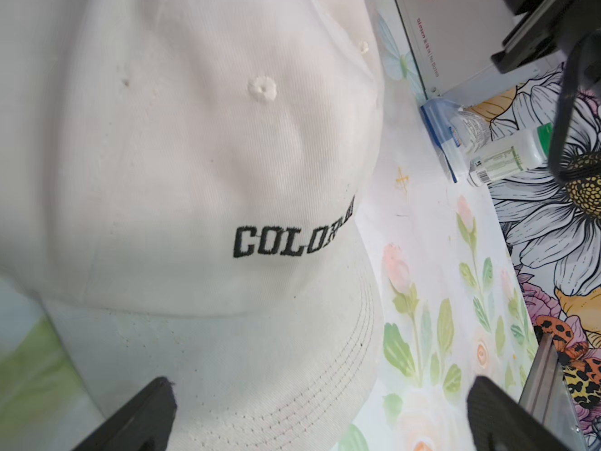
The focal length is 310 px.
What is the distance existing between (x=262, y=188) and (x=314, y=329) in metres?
0.12

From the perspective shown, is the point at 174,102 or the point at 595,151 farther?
the point at 595,151

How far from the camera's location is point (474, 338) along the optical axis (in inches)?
12.85

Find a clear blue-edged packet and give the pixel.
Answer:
(441, 138)

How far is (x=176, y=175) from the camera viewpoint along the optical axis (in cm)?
9.9

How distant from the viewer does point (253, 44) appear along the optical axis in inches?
3.53

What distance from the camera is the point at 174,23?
0.275 ft

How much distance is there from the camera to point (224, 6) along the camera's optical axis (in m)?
0.09

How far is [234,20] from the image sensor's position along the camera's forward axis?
86 millimetres

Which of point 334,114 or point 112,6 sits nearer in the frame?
point 112,6

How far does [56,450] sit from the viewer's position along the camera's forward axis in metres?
0.12

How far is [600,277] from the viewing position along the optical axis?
0.44m

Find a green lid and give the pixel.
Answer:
(545, 138)

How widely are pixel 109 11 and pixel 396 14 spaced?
1.349 feet

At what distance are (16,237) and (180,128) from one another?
0.06 m

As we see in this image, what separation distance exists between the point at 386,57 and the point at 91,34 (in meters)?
0.33

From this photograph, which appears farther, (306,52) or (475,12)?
(475,12)

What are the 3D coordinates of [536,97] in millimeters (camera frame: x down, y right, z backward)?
(-190, 374, -453)

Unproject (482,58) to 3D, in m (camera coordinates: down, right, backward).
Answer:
(-0.179, 0.210, -0.333)
